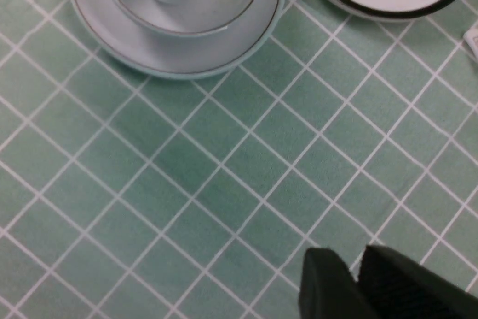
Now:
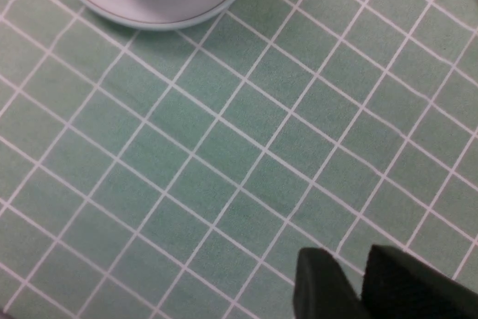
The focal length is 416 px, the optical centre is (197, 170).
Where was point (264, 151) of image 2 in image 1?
[262, 202]
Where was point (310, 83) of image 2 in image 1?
[313, 141]
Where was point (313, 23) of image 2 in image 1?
[321, 83]
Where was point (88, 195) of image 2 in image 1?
[85, 230]
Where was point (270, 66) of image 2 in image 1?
[276, 121]
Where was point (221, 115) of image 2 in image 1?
[223, 164]
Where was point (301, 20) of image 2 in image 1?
[309, 80]
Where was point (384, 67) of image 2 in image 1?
[385, 133]
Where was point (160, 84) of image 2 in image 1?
[168, 128]
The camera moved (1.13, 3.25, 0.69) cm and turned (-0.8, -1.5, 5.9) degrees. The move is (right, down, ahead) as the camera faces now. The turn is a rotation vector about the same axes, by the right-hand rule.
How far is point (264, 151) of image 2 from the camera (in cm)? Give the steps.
In image 1: (262, 202)
Lens distortion: small
With the camera's turn undone = (262, 202) rotated by (0.8, 1.5, -5.9) degrees = (276, 189)
Shift in y = 189 - 151 = 38 px
Pixels from centre = 189 - 170 = 19 px
Depth = (focal length * move down - pixels from centre * move ahead) / shift = (416 * 3.25 - 19 * 0.69) / 38 = (1352 - 13.11) / 38 = 1338.89 / 38 = 35.2 cm
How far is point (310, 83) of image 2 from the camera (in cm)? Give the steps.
In image 1: (313, 141)
Lens distortion: small
With the camera's turn undone = (313, 141) rotated by (0.8, 1.5, -5.9) degrees = (321, 122)
Shift in y = 122 - 83 = 39 px
Pixels from centre = 122 - 170 = -48 px
Depth = (focal length * move down - pixels from centre * move ahead) / shift = (416 * 3.25 - (-48) * 0.69) / 39 = (1352 - (-33.12)) / 39 = 1385.12 / 39 = 35.5 cm
